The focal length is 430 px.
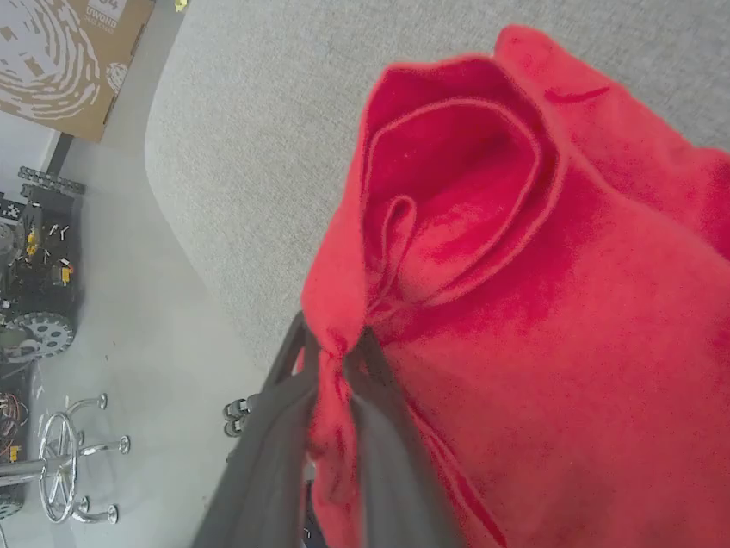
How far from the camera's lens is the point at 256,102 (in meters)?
0.267

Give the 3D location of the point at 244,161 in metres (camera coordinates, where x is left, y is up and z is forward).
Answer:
(0.077, 0.073, 0.268)

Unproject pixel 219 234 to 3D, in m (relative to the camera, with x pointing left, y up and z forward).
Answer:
(0.098, 0.027, 0.282)

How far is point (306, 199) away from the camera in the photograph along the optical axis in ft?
0.759

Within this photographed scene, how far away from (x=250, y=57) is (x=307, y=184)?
114 mm

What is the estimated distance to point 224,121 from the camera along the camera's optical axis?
0.944ft

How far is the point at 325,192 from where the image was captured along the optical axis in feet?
0.728

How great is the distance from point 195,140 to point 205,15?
107 millimetres

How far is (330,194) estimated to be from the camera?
220mm

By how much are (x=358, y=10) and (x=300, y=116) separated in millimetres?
61

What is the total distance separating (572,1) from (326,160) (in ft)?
0.393

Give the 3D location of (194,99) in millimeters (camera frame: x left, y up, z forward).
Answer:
(130, 135, 316)

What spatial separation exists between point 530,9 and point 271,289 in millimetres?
178

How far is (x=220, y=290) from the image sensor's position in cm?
28.1

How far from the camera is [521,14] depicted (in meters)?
0.169

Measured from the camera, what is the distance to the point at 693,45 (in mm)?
137

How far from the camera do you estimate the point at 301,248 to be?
0.232 meters

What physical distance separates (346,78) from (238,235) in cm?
11.4
